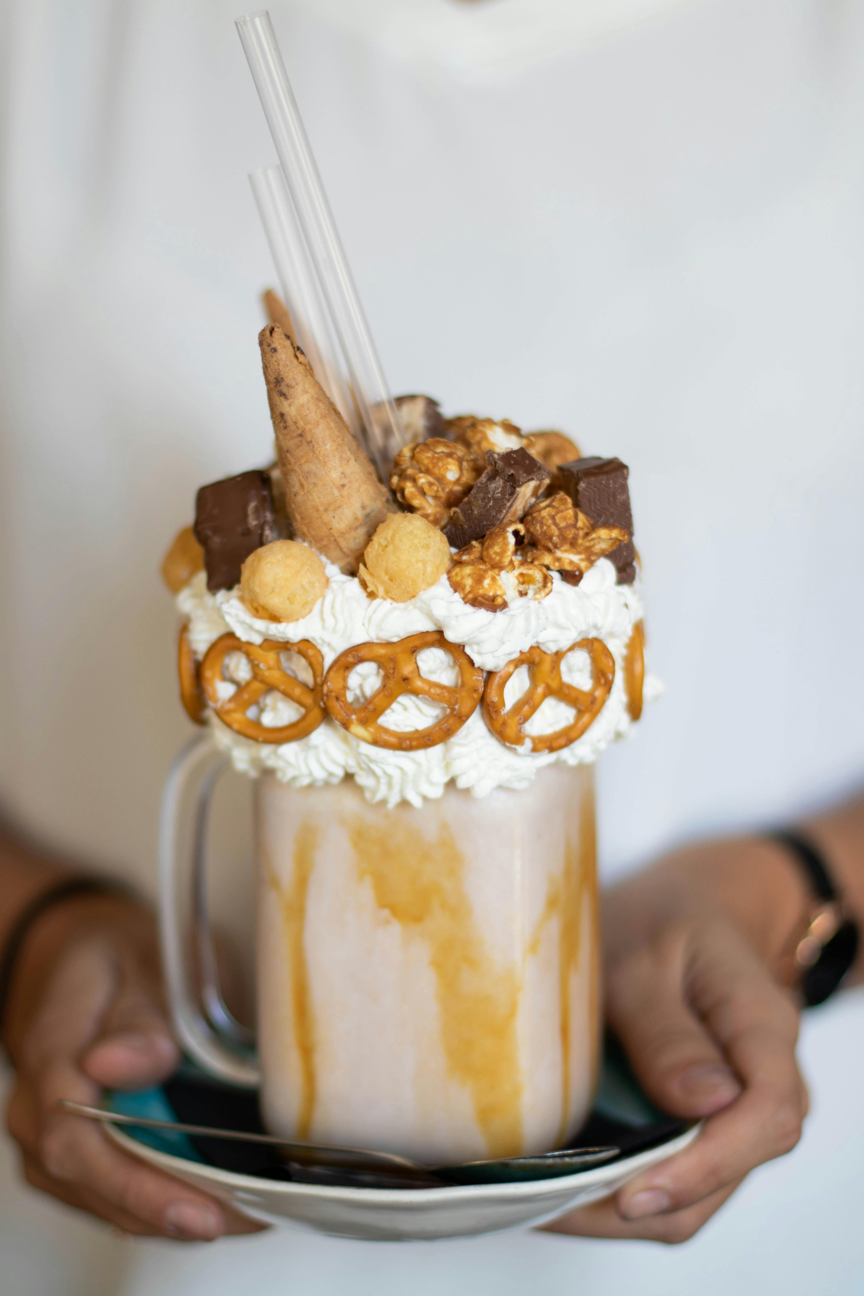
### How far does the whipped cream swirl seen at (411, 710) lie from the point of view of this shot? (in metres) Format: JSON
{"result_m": 0.305}

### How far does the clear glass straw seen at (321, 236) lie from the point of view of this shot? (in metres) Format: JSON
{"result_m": 0.343}

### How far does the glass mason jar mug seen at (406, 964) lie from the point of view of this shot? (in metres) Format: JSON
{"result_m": 0.326}

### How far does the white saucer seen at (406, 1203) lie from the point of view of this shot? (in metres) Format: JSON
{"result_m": 0.296}

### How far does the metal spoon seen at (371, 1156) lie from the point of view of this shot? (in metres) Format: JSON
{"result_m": 0.323}

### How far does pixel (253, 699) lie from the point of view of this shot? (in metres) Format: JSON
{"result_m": 0.317}

